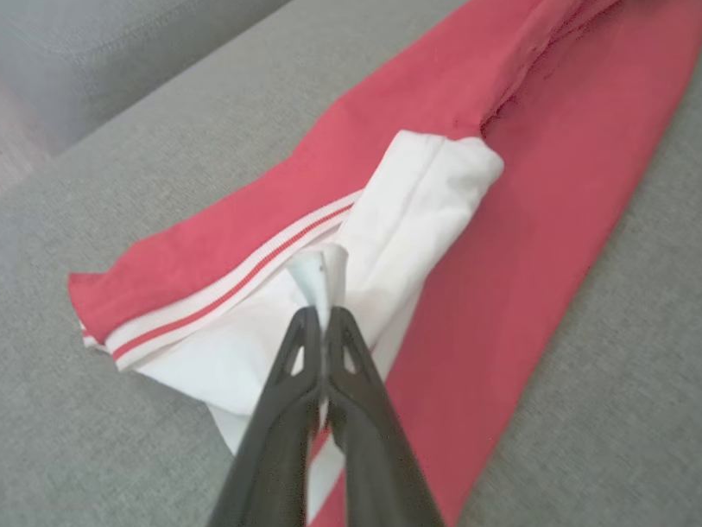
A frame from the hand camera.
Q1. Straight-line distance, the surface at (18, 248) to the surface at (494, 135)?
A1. roughly 26.8 cm

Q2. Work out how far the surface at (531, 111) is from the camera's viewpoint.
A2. roughly 22.8 cm

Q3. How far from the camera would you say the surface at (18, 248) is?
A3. roughly 22.6 cm

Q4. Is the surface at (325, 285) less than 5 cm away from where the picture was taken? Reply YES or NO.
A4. NO

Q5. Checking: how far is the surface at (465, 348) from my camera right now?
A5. roughly 16.3 cm

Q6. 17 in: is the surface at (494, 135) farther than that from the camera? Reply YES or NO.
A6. NO

